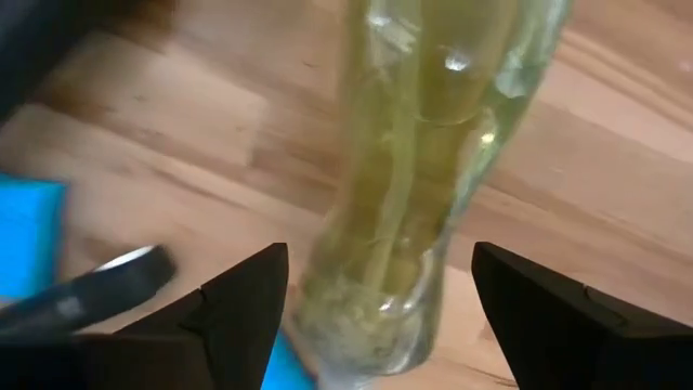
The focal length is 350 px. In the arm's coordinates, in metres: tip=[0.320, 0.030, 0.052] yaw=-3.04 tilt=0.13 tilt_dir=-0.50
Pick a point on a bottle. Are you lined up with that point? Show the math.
Bottle: pixel (433, 163)
Where the gripper would land: (390, 206)
Error right in the image ~ 0.018 m
Error up in the image ~ 0.019 m
Image right, in the arm's axes = (cos(yaw), sin(yaw)) = (cos(-3.04), sin(-3.04)) = (-0.995, -0.101)
Image up, in the arm's axes = (-sin(yaw), cos(yaw)) = (0.101, -0.995)
Move = error right * image right + error up * image up = 0.018 * (-0.995, -0.101) + 0.019 * (0.101, -0.995) = (-0.016, -0.021) m
Target = tip + move = (0.320, 0.030) + (-0.016, -0.021) = (0.304, 0.009) m
Length of the move = sqrt((-0.016)**2 + (-0.021)**2) = 0.026 m
Lined up (within 0.02 m)? 0.026 >= 0.02, so no
